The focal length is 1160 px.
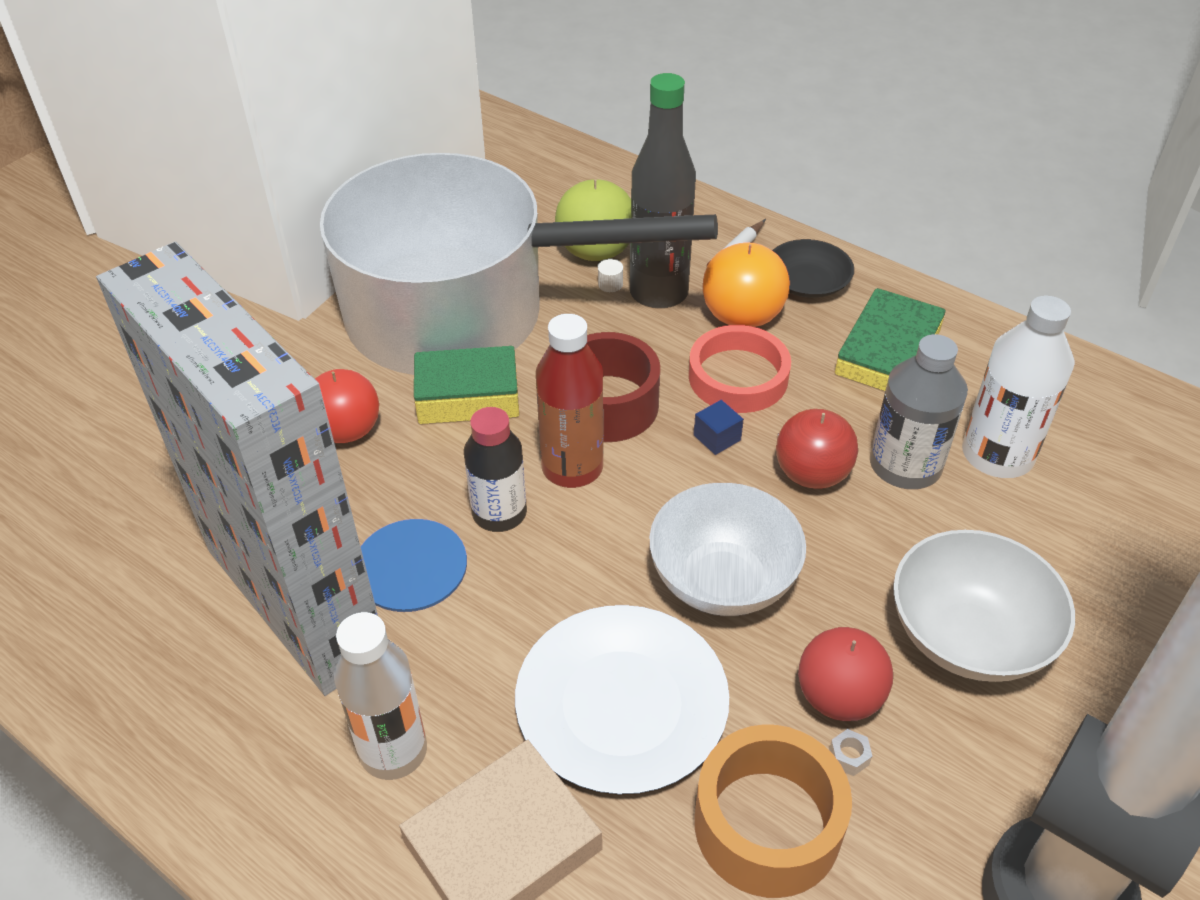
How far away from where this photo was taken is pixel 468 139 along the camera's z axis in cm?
129.4

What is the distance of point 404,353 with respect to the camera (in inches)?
42.43

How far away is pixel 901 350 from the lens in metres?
1.077

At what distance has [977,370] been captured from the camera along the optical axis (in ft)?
3.599

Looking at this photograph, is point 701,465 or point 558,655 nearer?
point 558,655

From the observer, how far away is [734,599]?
0.916 metres

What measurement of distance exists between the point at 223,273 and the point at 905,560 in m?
0.718

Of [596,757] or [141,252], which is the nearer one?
[596,757]

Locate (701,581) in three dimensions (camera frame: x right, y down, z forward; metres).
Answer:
(0.081, 0.105, 0.928)

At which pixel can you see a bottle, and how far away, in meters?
[919, 416], 0.934 meters

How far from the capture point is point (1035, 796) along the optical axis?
0.807 m

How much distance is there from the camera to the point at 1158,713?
0.583 meters

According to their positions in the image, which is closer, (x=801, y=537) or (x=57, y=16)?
(x=801, y=537)

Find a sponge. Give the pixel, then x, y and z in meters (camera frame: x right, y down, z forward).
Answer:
(886, 336), at (0.268, -0.106, 1.090)

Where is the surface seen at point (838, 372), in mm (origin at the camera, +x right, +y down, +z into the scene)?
(223, -72, 1089)

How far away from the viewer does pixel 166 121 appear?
41.17 inches

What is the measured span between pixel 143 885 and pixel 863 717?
1.086 meters

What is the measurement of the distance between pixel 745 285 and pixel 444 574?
0.392 metres

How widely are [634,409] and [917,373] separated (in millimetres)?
241
